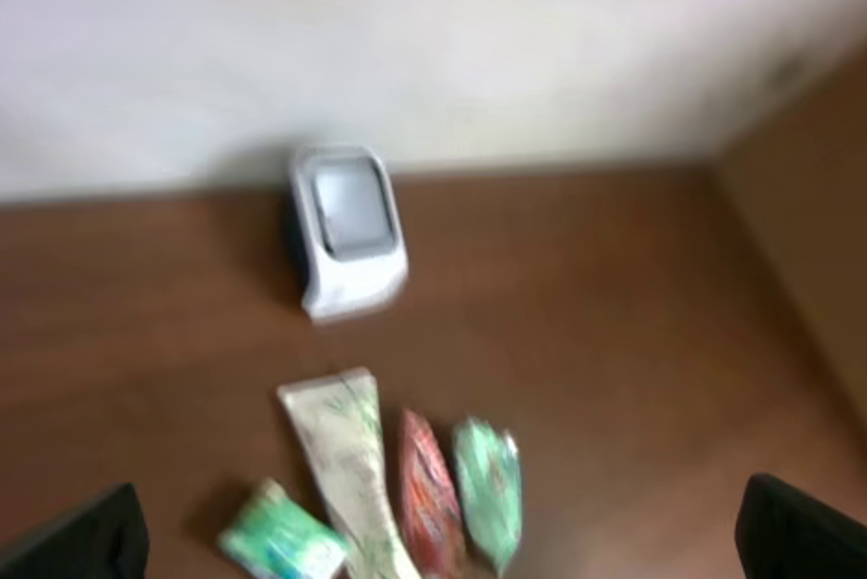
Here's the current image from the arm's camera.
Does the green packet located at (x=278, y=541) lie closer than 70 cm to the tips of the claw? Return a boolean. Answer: True
